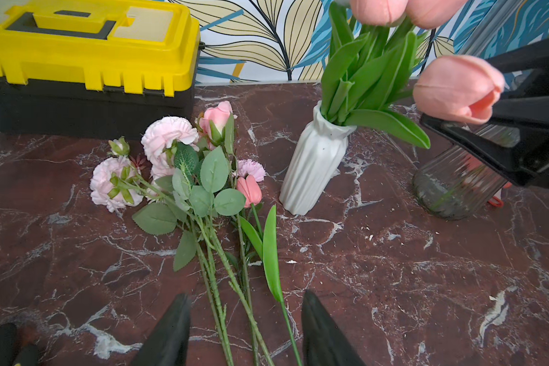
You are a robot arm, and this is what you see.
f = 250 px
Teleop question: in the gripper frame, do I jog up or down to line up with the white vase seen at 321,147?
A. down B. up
A. down
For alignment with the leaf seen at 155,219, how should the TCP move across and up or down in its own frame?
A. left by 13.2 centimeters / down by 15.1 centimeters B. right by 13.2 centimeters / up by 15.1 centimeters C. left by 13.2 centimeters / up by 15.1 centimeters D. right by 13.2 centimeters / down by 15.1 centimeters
A. left by 13.2 centimeters / down by 15.1 centimeters
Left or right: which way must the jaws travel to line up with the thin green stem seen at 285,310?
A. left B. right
B. right
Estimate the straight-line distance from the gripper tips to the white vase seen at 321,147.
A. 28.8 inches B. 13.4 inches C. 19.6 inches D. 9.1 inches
D. 9.1 inches
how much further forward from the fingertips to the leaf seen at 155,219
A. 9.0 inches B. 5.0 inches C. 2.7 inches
A. 9.0 inches
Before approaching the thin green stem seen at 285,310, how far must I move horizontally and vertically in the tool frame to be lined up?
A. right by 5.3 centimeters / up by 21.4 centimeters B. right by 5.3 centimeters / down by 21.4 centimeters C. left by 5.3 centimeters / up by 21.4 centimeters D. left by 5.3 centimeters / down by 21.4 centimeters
B. right by 5.3 centimeters / down by 21.4 centimeters
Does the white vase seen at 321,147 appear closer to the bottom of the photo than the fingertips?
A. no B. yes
A. no
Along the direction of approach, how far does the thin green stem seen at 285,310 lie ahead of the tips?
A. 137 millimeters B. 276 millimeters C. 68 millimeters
A. 137 millimeters
